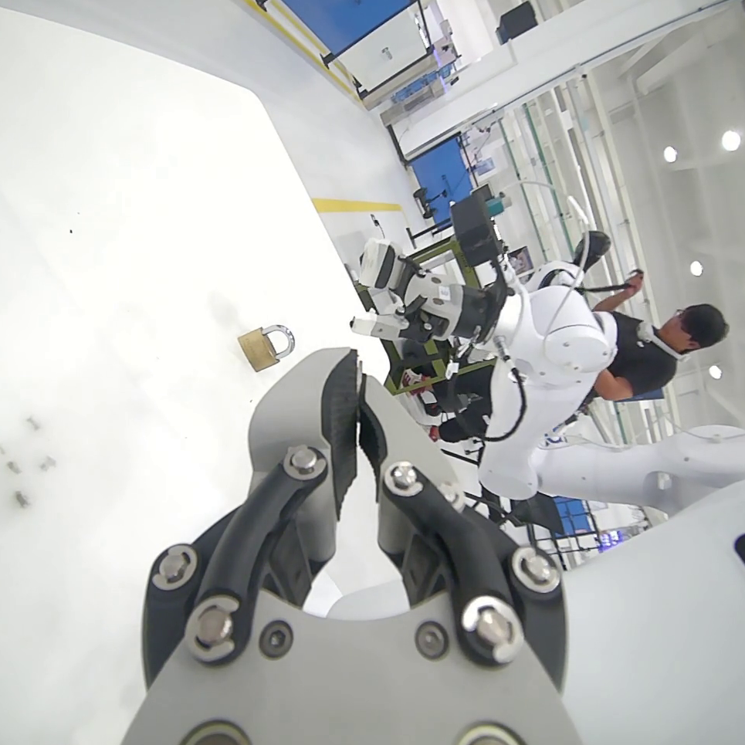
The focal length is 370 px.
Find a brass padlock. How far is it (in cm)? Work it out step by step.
Position in the image: (255, 343)
Endpoints: (261, 328), (277, 362)
Span in the image = √((277 - 261)² + (362 - 328)²) = 38 px
Physical span ≈ 4.2 cm
Depth = focal length · physical span / span in the image = 370 · 4.2 / 38 = 40.9 cm
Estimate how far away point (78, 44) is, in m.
0.325
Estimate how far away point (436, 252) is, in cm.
180.1
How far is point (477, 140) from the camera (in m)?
5.024
